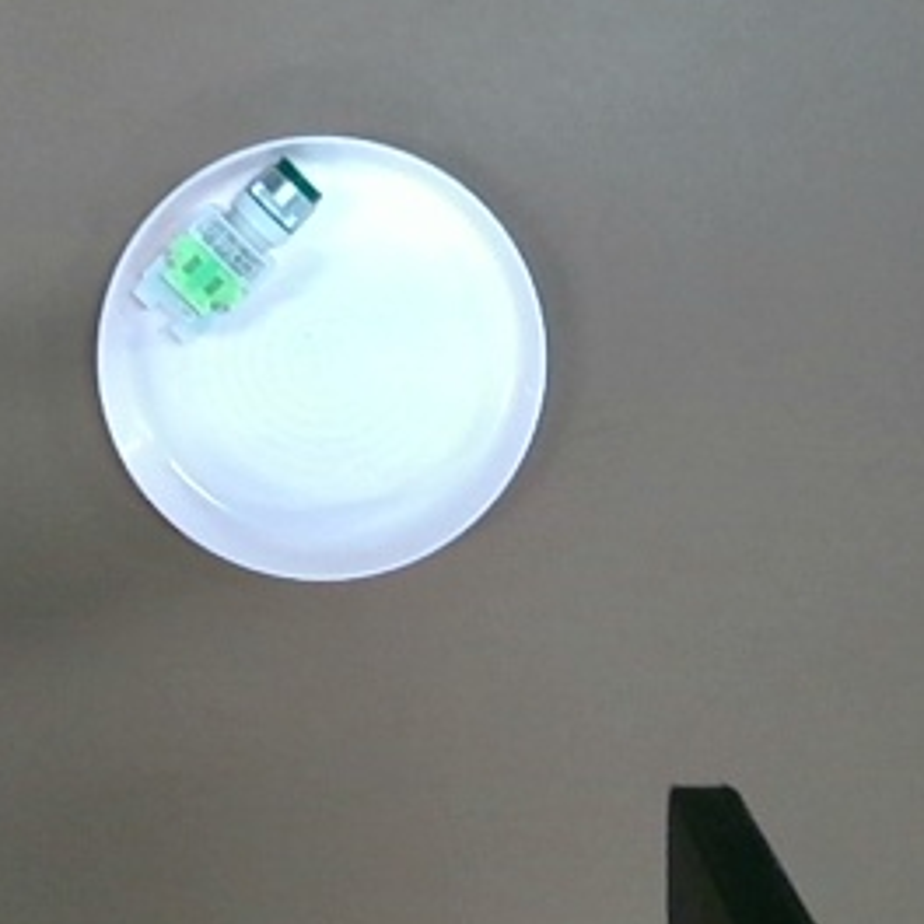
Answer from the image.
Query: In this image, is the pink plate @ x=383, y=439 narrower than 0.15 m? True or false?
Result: False
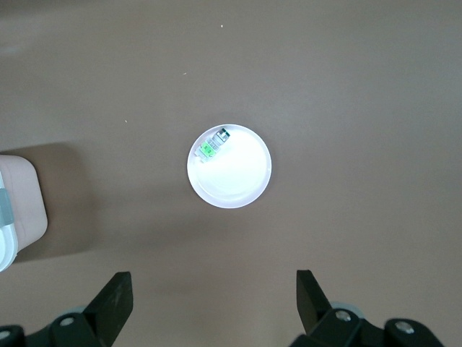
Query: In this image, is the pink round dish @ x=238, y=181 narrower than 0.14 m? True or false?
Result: False
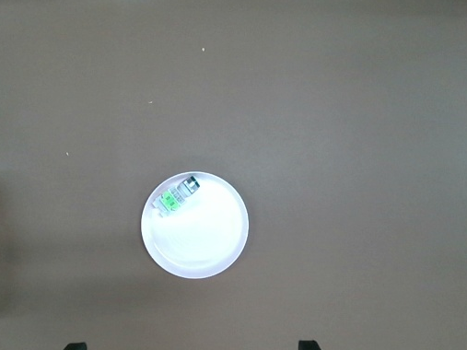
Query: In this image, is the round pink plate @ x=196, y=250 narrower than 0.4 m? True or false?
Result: True
